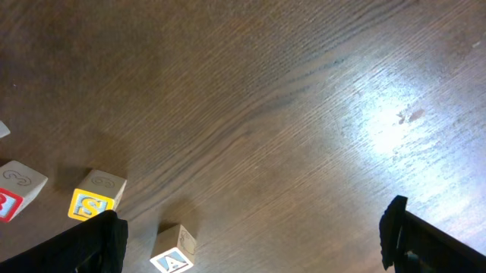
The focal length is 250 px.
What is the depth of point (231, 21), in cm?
18.2
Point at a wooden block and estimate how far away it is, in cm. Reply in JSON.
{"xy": [175, 247], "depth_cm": 22.0}
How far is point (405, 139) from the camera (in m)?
0.236
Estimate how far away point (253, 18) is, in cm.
18.3
